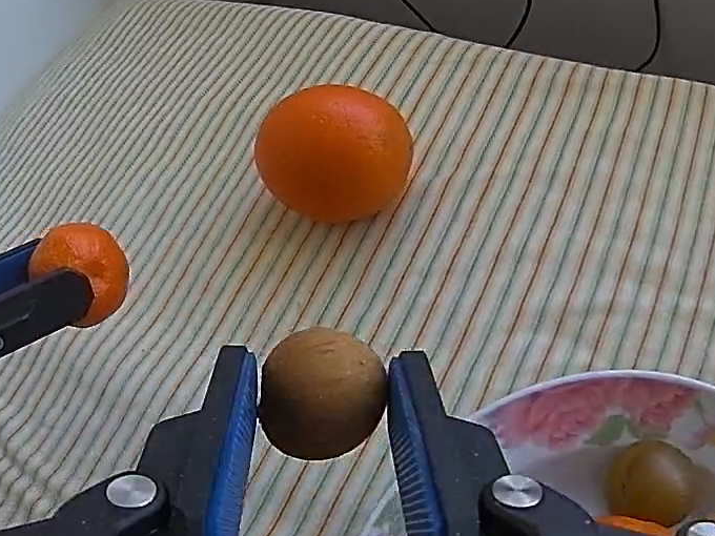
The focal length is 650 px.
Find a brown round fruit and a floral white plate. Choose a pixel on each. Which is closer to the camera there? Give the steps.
Brown round fruit: at (324, 383), depth ≈ 12.3 cm
Floral white plate: at (564, 430), depth ≈ 21.1 cm
Depths: 12.3 < 21.1
Closer: brown round fruit
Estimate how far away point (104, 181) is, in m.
0.397
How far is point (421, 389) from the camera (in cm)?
10.6
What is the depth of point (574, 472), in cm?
20.8
